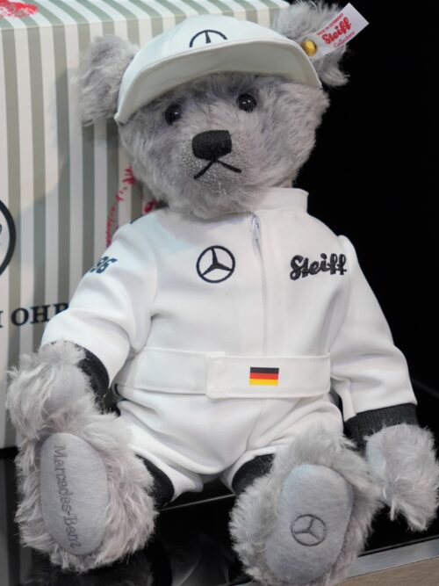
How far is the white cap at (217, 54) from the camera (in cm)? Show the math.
Endpoints: (113, 115), (318, 77)
Real size ≈ 9.9 cm
Apparent size = sqrt((318 - 113)^2 + (115 - 77)^2) = 208 px
Focal length ≈ 1830 px
Distance = focal length * real size / apparent size = 1830 * 9.9 / 208 = 87.1 cm
